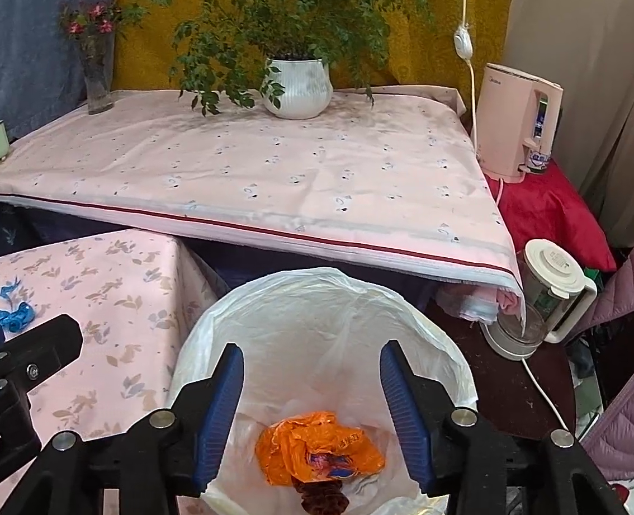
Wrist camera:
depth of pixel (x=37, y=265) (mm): 380
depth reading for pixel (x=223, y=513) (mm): 174
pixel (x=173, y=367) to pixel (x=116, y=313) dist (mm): 96
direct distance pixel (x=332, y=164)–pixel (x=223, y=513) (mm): 486
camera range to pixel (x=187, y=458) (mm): 65
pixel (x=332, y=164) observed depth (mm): 536
